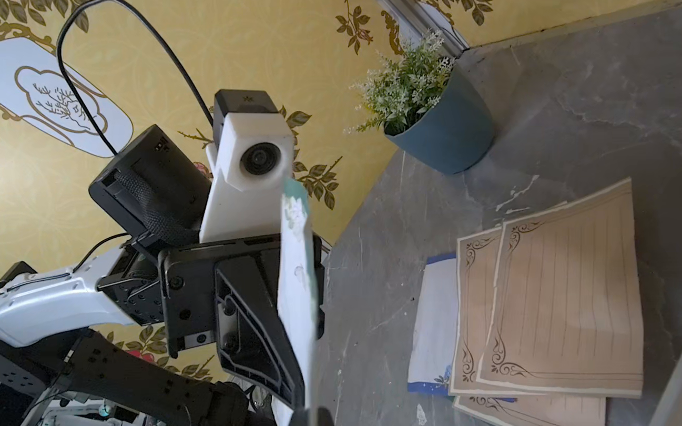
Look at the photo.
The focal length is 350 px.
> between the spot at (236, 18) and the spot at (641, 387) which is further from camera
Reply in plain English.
The farther one is the spot at (236, 18).
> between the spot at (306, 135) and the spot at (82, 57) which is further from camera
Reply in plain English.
The farther one is the spot at (306, 135).
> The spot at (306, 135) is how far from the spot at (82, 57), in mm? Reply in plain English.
roughly 424 mm
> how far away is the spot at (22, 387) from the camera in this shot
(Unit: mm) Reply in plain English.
Approximately 380 mm.
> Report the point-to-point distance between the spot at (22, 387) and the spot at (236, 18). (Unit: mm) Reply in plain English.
Approximately 627 mm.
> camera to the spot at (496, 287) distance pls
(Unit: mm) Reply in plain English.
Depth: 409 mm.
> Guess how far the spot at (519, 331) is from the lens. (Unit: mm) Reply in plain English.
The spot at (519, 331) sits about 363 mm away.
